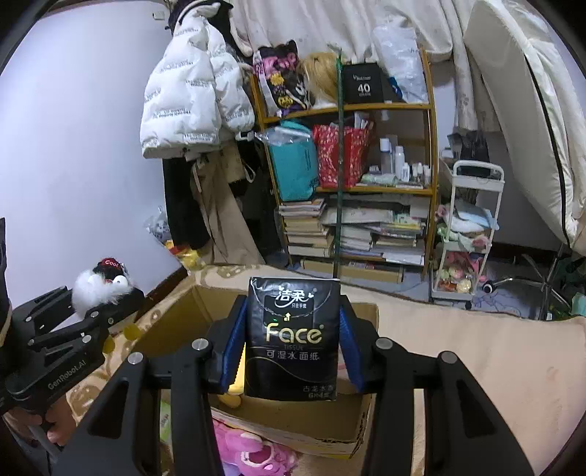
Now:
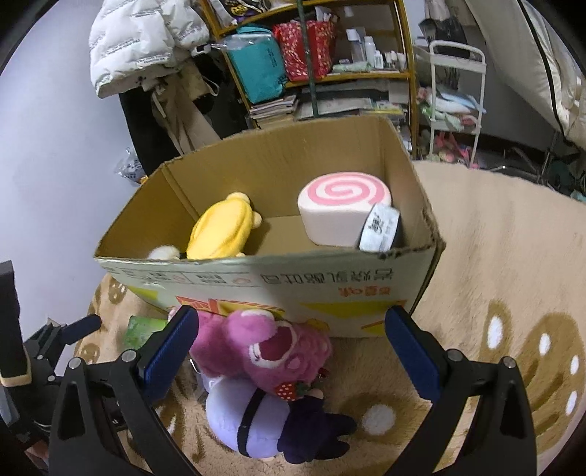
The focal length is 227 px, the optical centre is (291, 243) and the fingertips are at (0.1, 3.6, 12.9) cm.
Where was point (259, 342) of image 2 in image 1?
[249, 452]
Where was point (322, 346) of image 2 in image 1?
[290, 460]
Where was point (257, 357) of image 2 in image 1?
[245, 458]
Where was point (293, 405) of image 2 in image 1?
out of view
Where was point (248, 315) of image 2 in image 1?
[245, 437]
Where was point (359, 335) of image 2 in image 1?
[319, 456]
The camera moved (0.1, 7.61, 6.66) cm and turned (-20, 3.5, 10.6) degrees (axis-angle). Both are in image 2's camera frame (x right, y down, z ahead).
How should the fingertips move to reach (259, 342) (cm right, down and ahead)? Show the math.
Same point in image 1: (249, 452)
Lens distortion: too large to triangulate
Depth by eye: about 12.0 cm
Right of the camera: about -1.9 cm
Down from the camera: about 5.7 cm
Offset = (right, down, depth) - fingertips = (-1.9, 5.7, 12.0) - (0.1, 3.6, 12.9) = (-2.0, 2.1, -0.9) cm
Is that point where the fingertips would close? maybe
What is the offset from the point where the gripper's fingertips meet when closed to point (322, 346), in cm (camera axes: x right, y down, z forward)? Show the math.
Same point in image 1: (290, 460)
Lens distortion: too large to triangulate
Depth by eye: about 13.1 cm
Right of the camera: about 1.9 cm
Down from the camera: about 6.5 cm
Offset = (right, down, depth) - fingertips = (1.9, 6.5, 13.1) - (0.1, 3.6, 12.9) = (1.8, 2.9, 0.2) cm
Is that point where the fingertips would close? no
